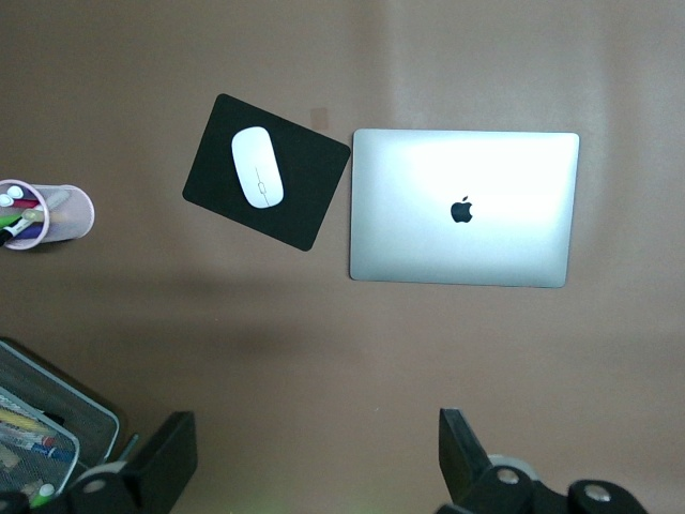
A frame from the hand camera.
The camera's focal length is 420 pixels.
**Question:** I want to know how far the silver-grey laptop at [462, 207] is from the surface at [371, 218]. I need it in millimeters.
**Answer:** 126 mm.

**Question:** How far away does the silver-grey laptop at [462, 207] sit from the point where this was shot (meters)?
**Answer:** 0.572 m.

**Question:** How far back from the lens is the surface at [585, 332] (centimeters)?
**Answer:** 58.7 cm.

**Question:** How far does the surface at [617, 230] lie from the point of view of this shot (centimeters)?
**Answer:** 56.5 cm.

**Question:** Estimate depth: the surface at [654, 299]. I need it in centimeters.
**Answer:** 57.3 cm.

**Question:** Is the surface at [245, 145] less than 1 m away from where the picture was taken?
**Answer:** Yep.

